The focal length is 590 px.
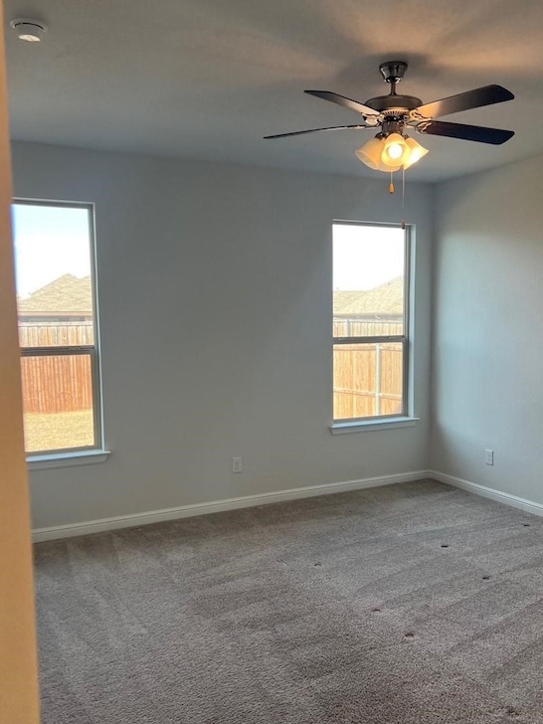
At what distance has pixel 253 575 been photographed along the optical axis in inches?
129

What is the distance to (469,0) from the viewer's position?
2.03m

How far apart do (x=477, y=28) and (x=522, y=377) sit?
2.70 metres

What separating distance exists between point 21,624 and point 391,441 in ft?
15.2

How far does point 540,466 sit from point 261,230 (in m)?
2.67

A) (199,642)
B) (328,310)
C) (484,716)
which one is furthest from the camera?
(328,310)

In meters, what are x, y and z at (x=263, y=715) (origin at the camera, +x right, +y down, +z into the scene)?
(-0.03, 1.29, 2.10)

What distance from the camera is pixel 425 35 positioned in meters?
2.28

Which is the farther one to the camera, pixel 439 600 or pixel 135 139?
pixel 135 139

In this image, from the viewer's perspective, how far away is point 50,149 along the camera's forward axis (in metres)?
3.79

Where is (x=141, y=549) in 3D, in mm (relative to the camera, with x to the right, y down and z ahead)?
(-814, 1178, 3677)

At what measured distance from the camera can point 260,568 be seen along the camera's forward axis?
336cm

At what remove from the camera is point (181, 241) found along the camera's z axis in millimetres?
4169

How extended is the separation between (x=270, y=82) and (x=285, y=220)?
1.78 m

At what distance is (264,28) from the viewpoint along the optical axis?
2.22m

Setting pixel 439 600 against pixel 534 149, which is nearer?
pixel 439 600

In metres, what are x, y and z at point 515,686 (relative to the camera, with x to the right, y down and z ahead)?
(0.95, 1.27, 2.24)

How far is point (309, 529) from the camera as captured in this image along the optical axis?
156 inches

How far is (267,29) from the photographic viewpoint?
87.6 inches

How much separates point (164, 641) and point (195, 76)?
2.53 metres

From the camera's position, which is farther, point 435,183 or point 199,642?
point 435,183

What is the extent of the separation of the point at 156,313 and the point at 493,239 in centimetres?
261

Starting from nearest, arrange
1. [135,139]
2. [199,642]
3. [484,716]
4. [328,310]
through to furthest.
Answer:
[484,716] < [199,642] < [135,139] < [328,310]
